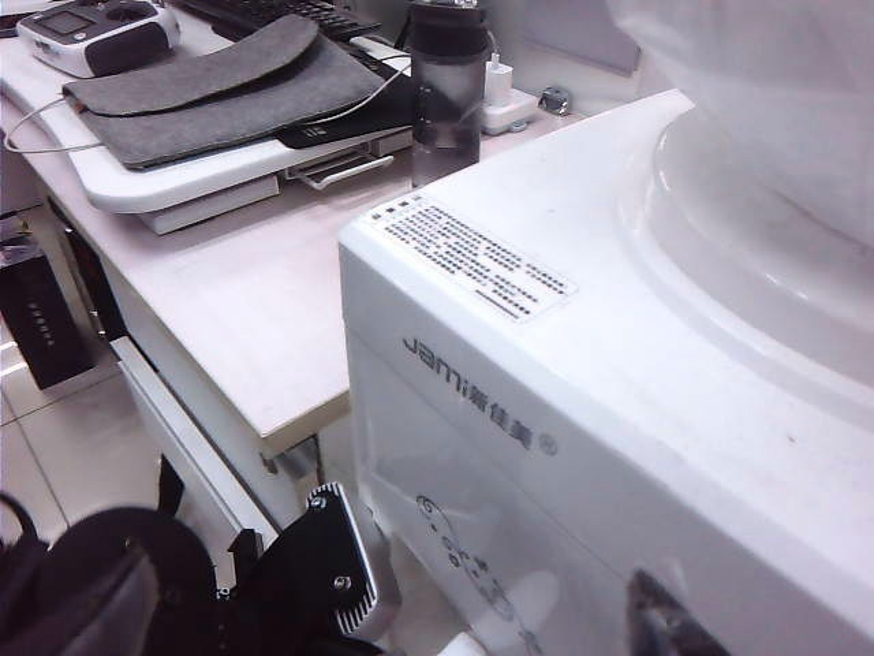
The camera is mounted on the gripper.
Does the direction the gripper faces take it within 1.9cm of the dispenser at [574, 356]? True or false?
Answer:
False.
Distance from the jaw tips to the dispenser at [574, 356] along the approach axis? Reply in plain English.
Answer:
The axial distance from the jaws to the dispenser at [574, 356] is 8.1cm.
